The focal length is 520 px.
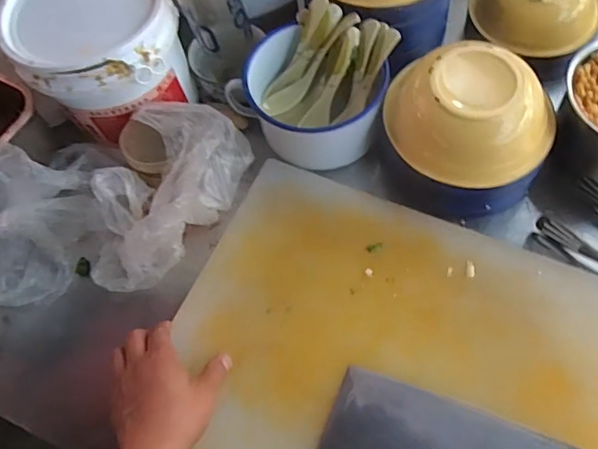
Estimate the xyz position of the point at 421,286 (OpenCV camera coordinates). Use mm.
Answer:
(135, 67, 558)

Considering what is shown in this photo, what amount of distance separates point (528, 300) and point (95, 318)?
474 mm

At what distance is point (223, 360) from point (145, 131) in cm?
25.2

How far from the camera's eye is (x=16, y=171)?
55.9cm

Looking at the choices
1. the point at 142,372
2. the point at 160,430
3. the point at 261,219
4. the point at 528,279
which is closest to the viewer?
the point at 160,430

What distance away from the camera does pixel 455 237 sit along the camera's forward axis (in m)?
0.569

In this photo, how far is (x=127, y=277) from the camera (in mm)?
603

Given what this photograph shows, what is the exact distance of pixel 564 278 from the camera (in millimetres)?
537

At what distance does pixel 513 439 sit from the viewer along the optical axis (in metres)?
0.452

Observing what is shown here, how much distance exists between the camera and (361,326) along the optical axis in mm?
554

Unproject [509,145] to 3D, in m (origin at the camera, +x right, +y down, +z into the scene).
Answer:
(0.232, -0.086, 0.548)

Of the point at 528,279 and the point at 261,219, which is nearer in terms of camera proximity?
the point at 528,279

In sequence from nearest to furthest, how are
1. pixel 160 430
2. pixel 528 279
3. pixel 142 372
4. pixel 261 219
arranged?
pixel 160 430 → pixel 142 372 → pixel 528 279 → pixel 261 219

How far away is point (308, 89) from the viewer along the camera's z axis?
647 mm

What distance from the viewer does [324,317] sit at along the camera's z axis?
56.2 cm

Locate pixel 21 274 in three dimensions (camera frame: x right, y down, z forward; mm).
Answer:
(-305, 54, 630)

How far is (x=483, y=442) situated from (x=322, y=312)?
0.201m

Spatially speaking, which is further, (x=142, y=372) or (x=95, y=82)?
(x=95, y=82)

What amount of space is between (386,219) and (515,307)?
17.0 centimetres

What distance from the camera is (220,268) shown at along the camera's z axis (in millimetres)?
594

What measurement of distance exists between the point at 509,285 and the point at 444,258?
0.248 feet

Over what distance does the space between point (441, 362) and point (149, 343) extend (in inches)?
11.45

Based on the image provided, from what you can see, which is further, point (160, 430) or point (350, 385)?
point (350, 385)
